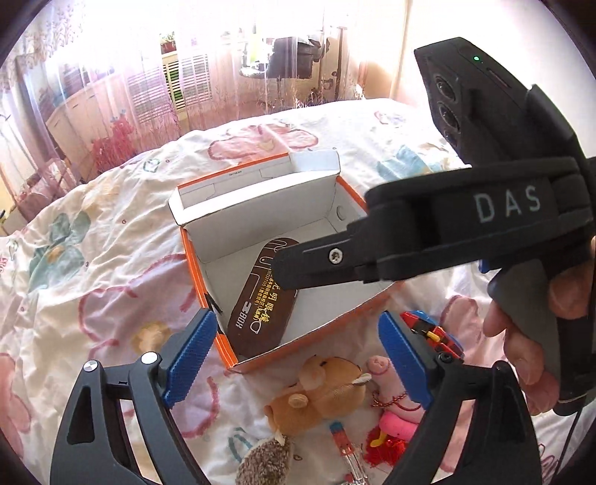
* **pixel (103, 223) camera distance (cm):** 39.9
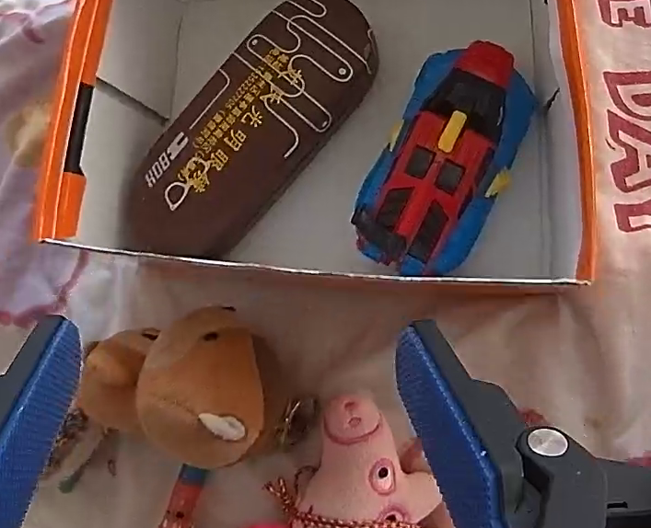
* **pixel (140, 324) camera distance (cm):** 29.9
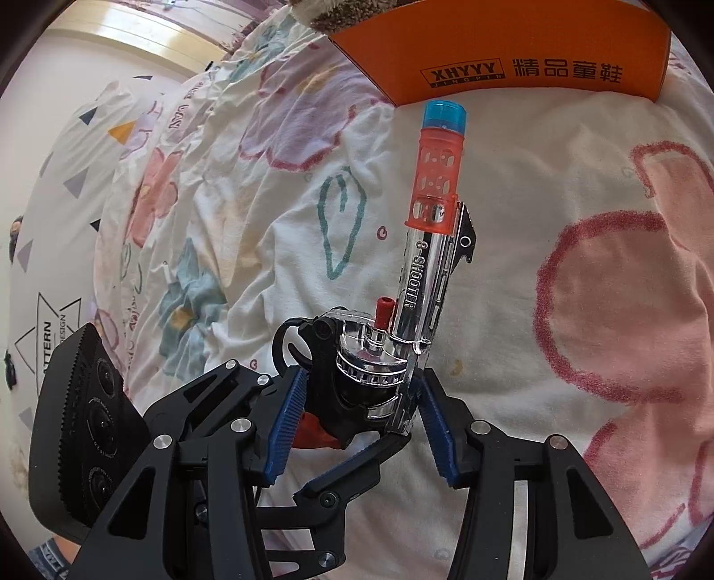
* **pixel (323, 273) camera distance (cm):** 18.8
